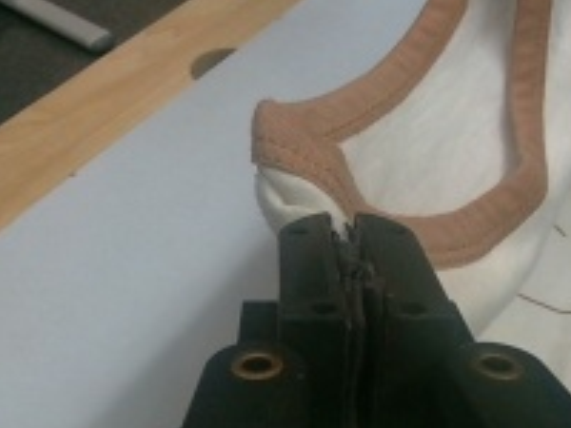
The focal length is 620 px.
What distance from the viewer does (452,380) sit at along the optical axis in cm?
7.0

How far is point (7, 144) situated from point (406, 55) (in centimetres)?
31.9

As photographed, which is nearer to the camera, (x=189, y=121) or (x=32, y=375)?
(x=32, y=375)

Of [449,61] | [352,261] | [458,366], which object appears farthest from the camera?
[449,61]

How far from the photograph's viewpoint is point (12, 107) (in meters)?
1.450

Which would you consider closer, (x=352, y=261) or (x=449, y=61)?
(x=352, y=261)

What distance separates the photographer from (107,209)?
33.6 cm

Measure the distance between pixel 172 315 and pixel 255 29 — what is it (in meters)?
0.282

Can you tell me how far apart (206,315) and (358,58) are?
0.222 meters

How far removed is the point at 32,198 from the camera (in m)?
0.376

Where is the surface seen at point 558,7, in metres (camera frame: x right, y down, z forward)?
(0.080, -0.061, 0.185)

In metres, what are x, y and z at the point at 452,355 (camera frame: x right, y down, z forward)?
(0.020, 0.017, 0.074)

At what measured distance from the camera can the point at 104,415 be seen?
0.838 ft

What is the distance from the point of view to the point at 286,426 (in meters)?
0.063

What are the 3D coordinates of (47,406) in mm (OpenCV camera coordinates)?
(-102, 82, 259)

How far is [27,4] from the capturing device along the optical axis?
5.459 ft

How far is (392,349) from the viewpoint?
7.9 centimetres

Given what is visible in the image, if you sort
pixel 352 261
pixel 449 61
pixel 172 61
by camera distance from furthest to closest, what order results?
1. pixel 172 61
2. pixel 449 61
3. pixel 352 261

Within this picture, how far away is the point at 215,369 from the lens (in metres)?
0.072

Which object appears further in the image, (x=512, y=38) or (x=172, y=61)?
(x=172, y=61)

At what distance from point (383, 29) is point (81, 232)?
0.258m

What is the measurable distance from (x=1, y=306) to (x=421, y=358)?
0.266 m

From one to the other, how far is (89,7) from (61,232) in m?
1.553
